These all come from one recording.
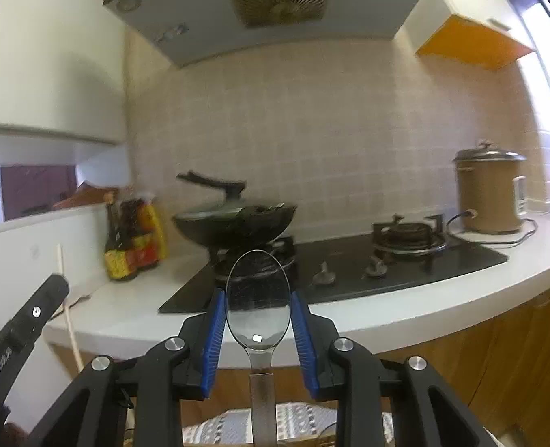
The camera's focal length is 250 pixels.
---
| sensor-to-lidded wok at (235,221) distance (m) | 0.470 |
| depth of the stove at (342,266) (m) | 0.519 |
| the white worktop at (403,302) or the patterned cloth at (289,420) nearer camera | patterned cloth |
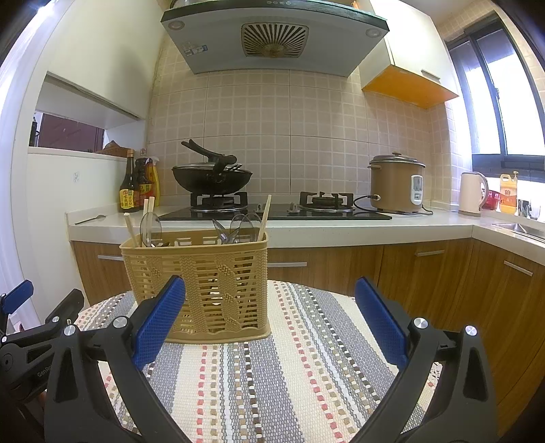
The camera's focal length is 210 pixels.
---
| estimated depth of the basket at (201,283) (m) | 0.226 |
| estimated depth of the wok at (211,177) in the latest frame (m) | 0.644 |
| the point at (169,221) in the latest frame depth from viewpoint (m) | 0.546 |
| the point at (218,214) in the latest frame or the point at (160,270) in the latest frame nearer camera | point at (160,270) in the latest frame |
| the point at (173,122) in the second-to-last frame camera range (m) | 0.857 |
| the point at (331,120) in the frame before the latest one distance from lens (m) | 0.821 |
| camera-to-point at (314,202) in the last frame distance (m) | 0.777 |
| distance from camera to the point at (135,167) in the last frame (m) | 0.796 |
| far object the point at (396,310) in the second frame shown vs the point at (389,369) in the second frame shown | point at (389,369) in the second frame shown |
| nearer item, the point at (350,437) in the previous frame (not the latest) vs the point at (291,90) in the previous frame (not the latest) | point at (350,437) in the previous frame (not the latest) |
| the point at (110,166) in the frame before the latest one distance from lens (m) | 0.864 |
